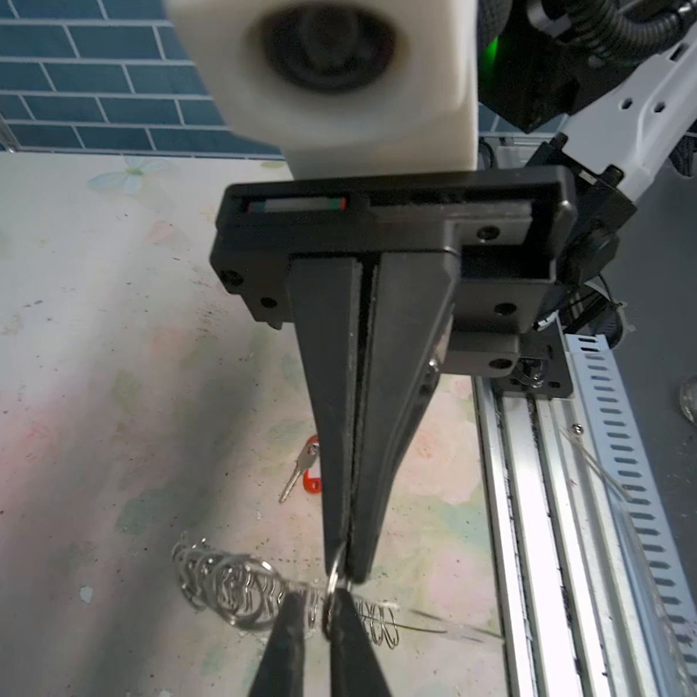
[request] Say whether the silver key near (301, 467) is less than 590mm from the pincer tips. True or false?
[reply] true
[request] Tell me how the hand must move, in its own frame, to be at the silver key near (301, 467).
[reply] left: 12mm; down: 128mm; forward: 199mm
